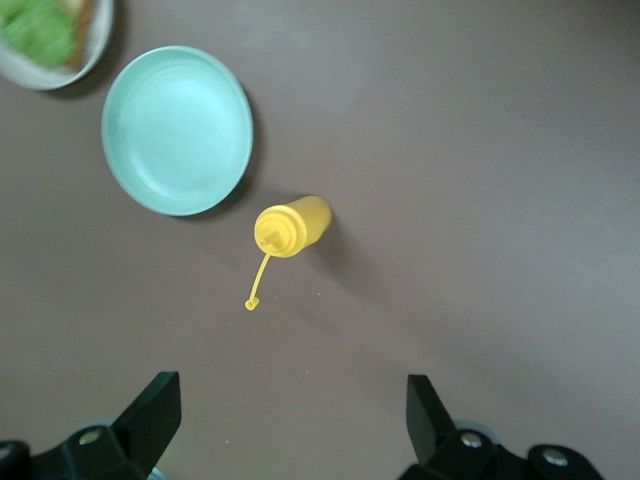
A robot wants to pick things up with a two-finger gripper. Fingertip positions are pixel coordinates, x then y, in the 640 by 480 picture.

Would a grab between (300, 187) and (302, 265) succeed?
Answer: Yes

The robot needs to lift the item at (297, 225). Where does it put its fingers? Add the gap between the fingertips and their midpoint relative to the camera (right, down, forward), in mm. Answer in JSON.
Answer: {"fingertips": [[275, 194], [303, 261]], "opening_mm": 66, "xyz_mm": [-30, -12, 352]}

